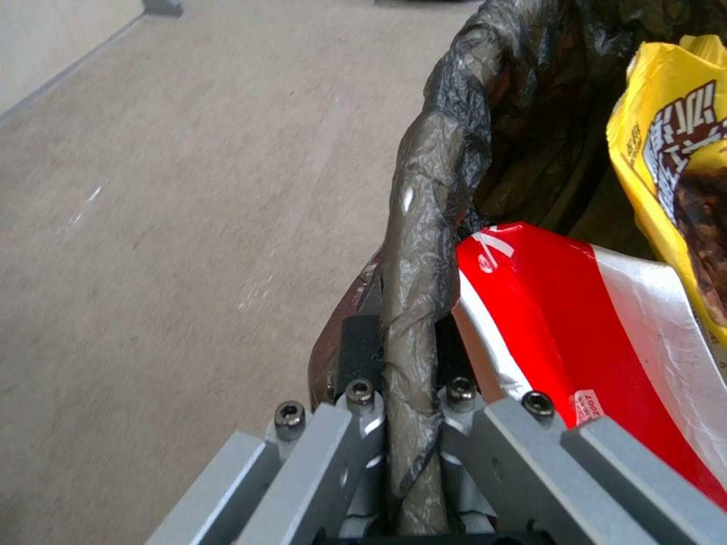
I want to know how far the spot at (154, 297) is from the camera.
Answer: The z-distance from the camera to the spot at (154, 297) is 20.7in.
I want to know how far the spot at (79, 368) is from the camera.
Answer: The z-distance from the camera to the spot at (79, 368) is 18.4in.
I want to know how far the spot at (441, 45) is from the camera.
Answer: The z-distance from the camera to the spot at (441, 45) is 36.9in.
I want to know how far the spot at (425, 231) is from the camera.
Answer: The z-distance from the camera to the spot at (425, 231) is 4.6in.
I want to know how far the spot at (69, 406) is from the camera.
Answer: The z-distance from the camera to the spot at (69, 406) is 17.4in.
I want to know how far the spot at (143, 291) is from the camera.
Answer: The z-distance from the camera to the spot at (143, 291) is 20.9in.
